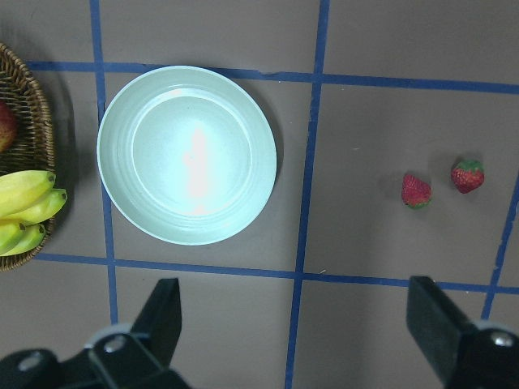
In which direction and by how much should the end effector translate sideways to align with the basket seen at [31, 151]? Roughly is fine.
left 0.29m
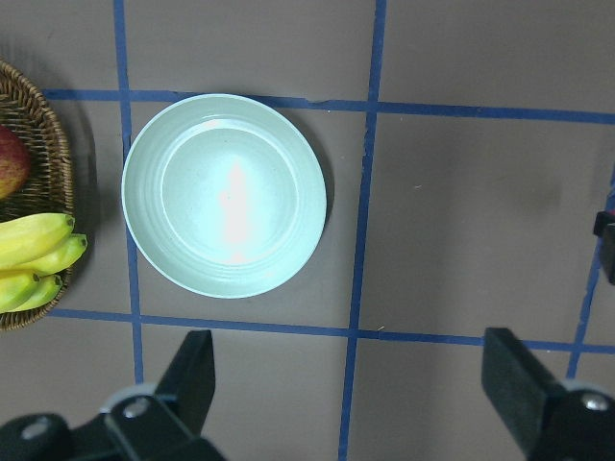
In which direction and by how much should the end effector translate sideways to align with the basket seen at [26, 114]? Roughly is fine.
left 0.30m
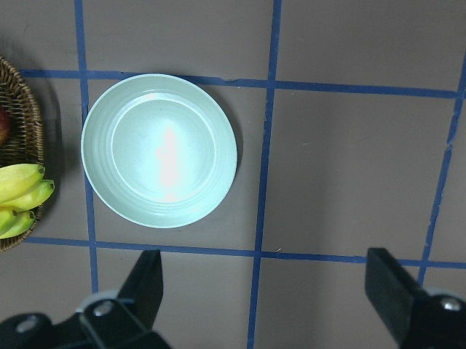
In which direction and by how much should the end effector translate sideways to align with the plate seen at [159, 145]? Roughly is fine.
left 0.12m
